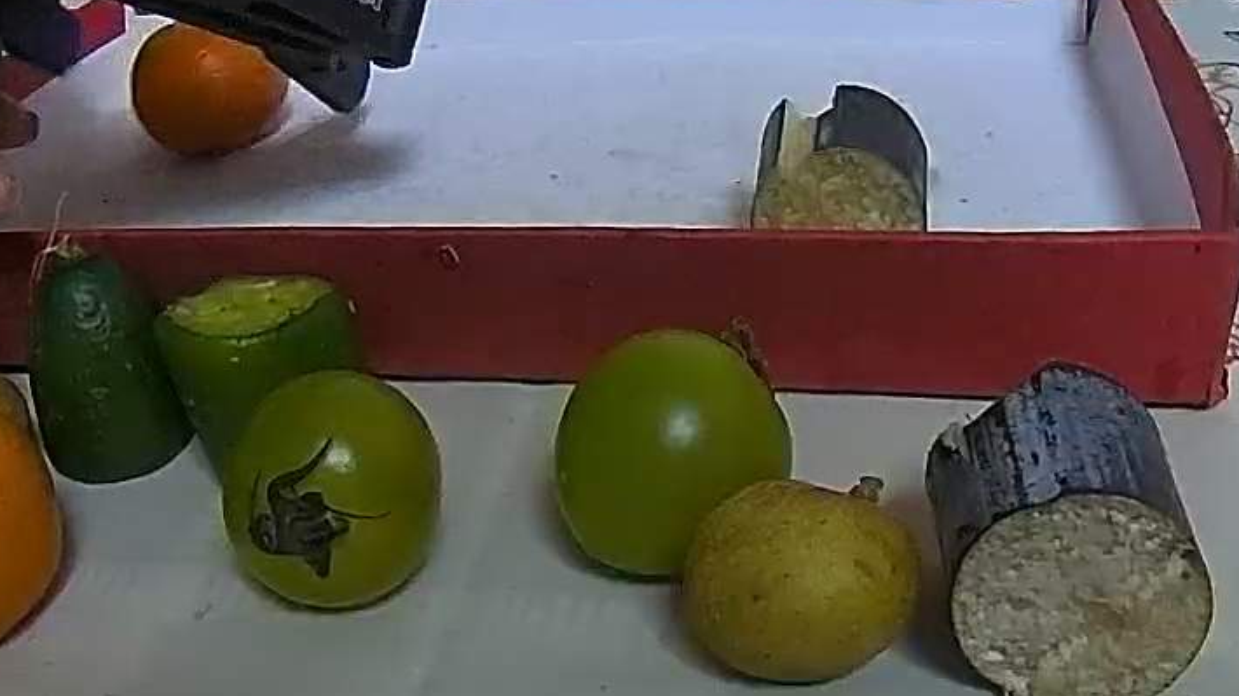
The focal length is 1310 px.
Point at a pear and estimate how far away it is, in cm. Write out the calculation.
Position in the image: (798, 576)
Edges: (679, 581), (920, 581)
Size in pixels = 920 - 679 = 241 px
True size ≈ 3.2 cm
Depth = focal length × true size / size in pixels = 1310 × 3.2 / 241 = 17.4 cm
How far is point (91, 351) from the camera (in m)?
0.211
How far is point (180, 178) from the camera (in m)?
0.321
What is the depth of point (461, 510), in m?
0.211
